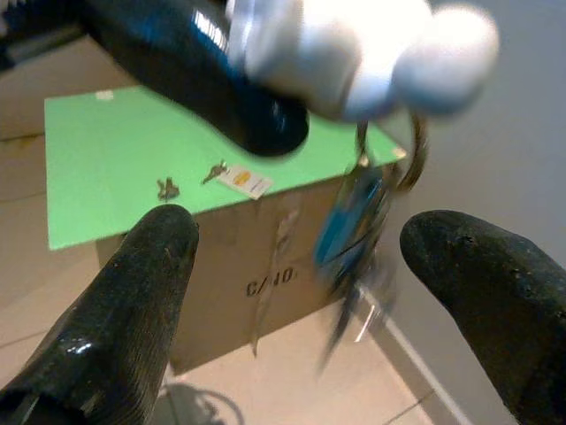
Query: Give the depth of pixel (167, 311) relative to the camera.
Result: That's 7.5 centimeters.
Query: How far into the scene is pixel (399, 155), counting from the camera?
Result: Looks like 63.0 centimeters.
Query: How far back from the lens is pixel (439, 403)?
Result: About 75.7 centimeters from the camera.
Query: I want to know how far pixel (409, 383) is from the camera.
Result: Somewhere near 82.0 centimeters.
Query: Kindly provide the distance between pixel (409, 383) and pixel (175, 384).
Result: About 53.7 centimeters apart.
